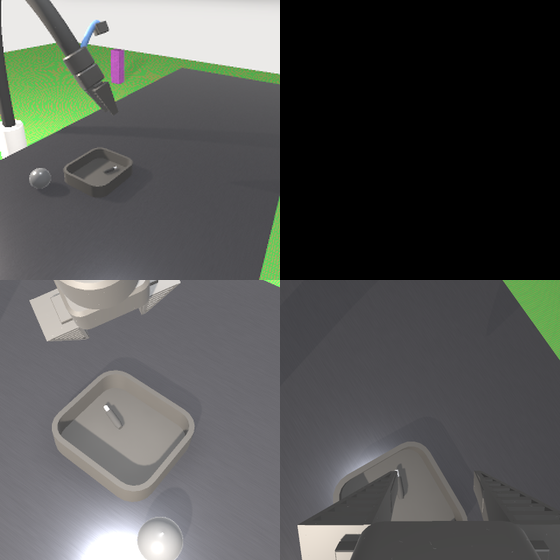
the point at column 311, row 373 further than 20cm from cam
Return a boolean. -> true
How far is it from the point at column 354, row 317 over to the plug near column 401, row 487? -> approx. 28.9cm
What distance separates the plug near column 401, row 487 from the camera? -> approx. 33.2cm
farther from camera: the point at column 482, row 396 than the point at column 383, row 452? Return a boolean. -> true
